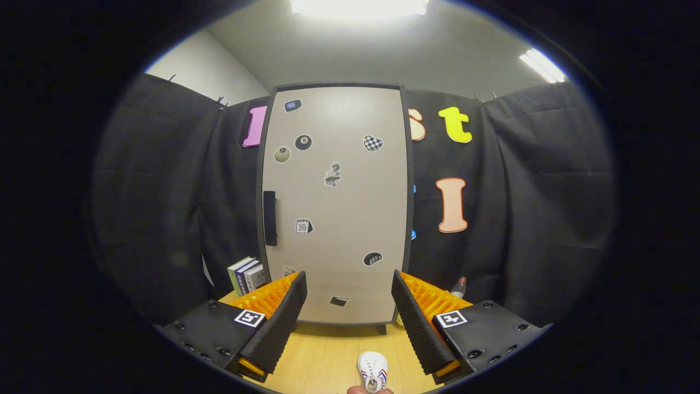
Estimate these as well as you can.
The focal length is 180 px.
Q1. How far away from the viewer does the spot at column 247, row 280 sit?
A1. ~22.0 in

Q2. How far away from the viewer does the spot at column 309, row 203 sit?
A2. ~16.4 in

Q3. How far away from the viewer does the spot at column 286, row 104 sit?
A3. ~15.7 in

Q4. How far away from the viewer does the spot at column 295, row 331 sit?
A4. ~19.4 in

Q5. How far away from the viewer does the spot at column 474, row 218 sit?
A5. ~34.7 in

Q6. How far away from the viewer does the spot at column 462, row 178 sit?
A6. ~35.8 in

